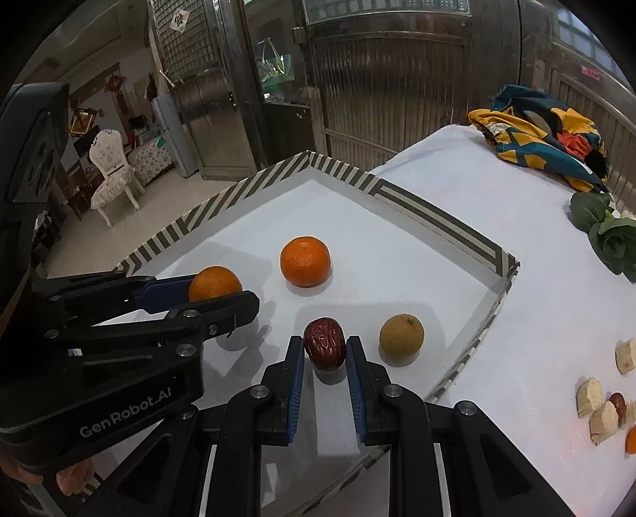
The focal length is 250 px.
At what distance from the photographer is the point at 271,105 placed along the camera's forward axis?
1305 millimetres

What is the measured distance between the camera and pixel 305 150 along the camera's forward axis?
4.473 ft

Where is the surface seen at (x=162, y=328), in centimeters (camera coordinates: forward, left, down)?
(7.5, 5.6, 1.7)

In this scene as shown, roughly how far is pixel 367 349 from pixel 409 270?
0.068m

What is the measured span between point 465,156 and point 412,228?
22.2 cm

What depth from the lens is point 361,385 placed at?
0.274 feet

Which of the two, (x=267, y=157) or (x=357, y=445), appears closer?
(x=357, y=445)

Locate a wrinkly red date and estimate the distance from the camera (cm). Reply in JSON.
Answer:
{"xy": [325, 349], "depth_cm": 11.7}

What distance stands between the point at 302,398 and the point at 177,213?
215.6 centimetres

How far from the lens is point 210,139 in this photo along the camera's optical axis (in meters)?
1.701

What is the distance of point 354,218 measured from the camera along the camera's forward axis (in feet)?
0.692

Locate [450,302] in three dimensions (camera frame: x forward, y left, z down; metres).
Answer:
(0.150, -0.089, 0.013)

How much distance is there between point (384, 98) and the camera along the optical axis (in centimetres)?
60.6

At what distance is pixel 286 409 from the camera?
0.073m

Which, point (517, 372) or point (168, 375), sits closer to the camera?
point (168, 375)

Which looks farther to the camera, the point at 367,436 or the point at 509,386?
the point at 509,386

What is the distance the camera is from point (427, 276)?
165 mm

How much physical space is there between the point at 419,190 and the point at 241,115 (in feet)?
5.557
